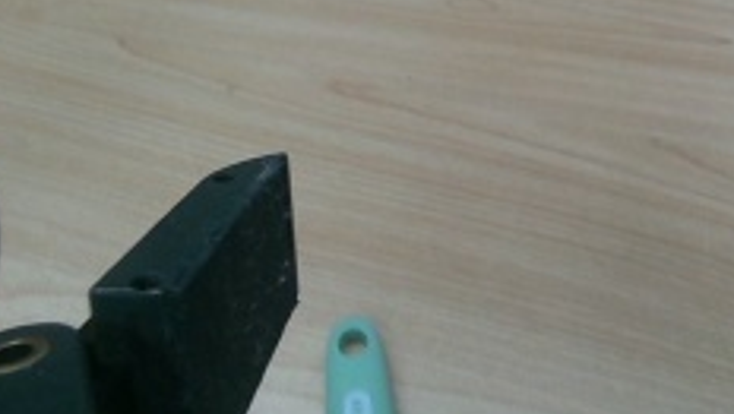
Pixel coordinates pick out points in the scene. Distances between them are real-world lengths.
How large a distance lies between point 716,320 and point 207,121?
0.18 m

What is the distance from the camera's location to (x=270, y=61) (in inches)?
10.49

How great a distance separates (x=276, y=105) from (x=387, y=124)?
0.04 metres

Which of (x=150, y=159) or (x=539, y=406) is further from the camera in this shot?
(x=150, y=159)

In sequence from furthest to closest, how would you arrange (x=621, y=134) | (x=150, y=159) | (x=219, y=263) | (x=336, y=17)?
1. (x=336, y=17)
2. (x=150, y=159)
3. (x=621, y=134)
4. (x=219, y=263)

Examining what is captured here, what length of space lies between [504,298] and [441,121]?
0.07 metres

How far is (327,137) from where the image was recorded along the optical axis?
241 millimetres

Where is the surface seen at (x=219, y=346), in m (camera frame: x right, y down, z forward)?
(-0.016, 0.015, 0.080)

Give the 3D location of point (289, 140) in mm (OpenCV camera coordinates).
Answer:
(-26, -23, 243)

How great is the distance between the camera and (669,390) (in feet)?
0.58

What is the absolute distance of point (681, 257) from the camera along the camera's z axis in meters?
0.20

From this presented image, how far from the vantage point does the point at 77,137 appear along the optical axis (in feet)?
0.84

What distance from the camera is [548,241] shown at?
0.21 meters

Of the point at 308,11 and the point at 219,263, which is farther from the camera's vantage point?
the point at 308,11

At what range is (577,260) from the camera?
0.20 metres

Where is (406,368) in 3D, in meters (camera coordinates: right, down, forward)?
(0.011, 0.043, 0.191)

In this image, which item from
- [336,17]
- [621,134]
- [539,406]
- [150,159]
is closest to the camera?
[539,406]

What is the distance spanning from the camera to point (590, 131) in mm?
227

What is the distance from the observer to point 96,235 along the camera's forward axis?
23.1 centimetres

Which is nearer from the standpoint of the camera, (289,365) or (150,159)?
(289,365)

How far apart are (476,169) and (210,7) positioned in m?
0.14
